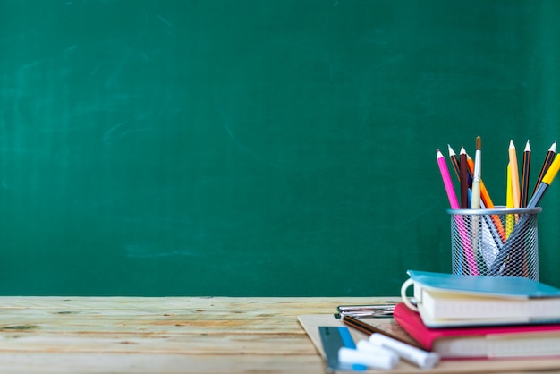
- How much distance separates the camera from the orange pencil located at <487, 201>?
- 80.8 centimetres
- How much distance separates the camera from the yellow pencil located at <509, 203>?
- 81.2 centimetres
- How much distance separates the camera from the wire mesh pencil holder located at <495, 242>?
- 76.8 centimetres
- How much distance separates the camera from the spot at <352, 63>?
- 92.2 centimetres
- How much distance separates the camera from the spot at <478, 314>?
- 61.0 centimetres
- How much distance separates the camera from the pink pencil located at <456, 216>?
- 79.6 centimetres
